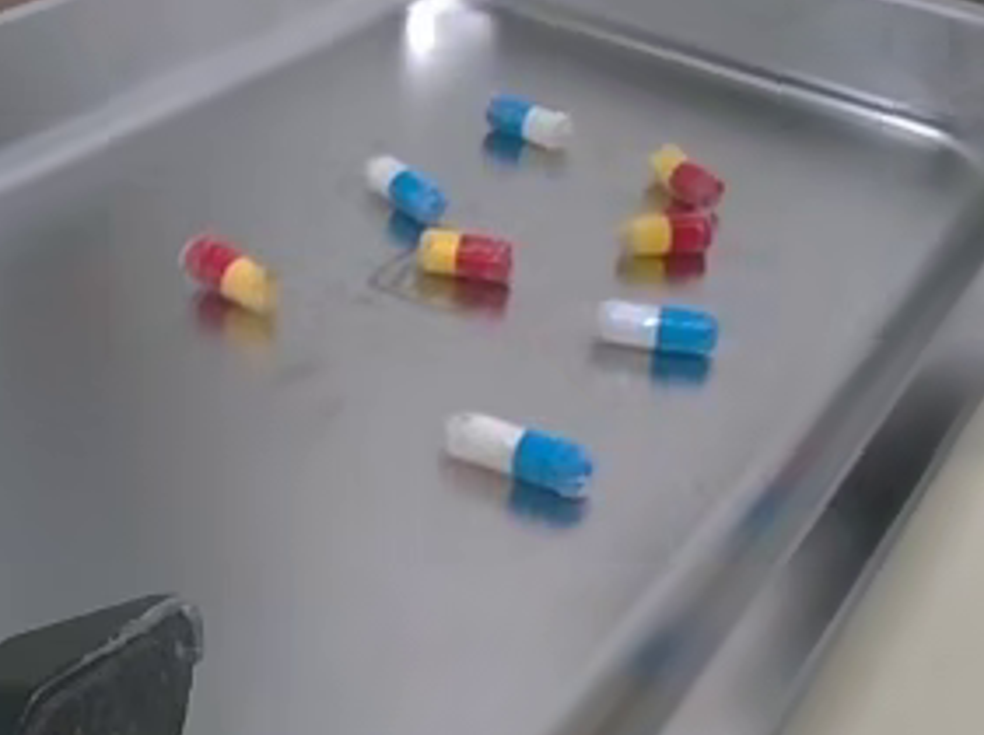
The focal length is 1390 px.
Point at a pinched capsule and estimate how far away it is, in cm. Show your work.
Pixel: (551, 463)
Edge pixels: (445, 428), (591, 477)
Size in the image = sqrt((591 - 445)^2 + (477 - 428)^2) = 154 px
Real size: about 2.4 cm
Distance = focal length * real size / size in the image = 1390 * 2.4 / 154 = 21.7 cm
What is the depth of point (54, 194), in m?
0.263
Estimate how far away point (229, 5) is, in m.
0.317
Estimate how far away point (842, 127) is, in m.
0.326
